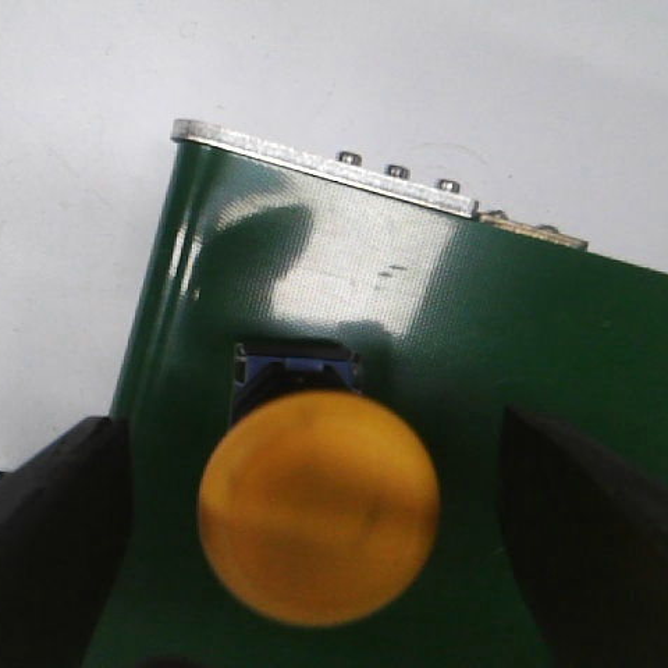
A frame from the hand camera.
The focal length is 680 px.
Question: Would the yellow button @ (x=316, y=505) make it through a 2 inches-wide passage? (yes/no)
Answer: Yes

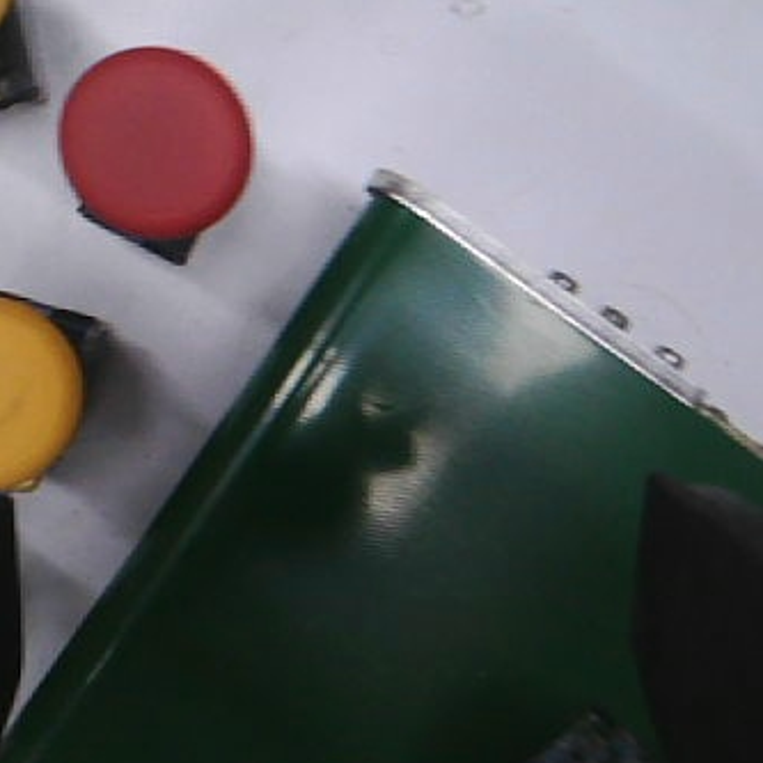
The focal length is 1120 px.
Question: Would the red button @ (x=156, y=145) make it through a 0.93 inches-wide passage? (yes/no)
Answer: No

